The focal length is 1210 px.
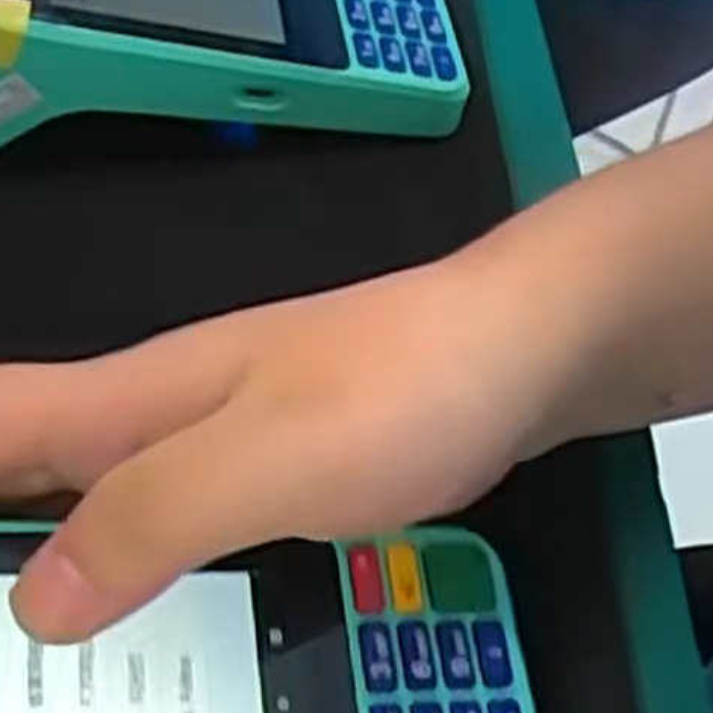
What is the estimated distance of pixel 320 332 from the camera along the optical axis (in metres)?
0.21

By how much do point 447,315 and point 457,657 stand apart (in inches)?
2.80

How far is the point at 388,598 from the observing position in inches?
9.75

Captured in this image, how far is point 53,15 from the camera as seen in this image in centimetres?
30.5

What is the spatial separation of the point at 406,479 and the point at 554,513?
7.6cm

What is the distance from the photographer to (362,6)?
1.163 feet

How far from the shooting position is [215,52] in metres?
0.32

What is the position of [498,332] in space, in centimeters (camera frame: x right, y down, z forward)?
(2.6, -0.5, 22.4)

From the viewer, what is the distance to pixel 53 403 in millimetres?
214

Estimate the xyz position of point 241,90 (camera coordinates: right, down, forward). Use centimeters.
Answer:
(-3.2, -7.4, 33.0)

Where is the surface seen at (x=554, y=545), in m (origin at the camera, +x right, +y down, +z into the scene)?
(0.044, 0.041, 0.271)

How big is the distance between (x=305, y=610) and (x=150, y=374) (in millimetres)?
60

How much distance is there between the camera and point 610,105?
784mm

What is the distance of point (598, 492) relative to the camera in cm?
28.4

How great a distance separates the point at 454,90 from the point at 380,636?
173 millimetres

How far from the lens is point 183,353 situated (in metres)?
0.21
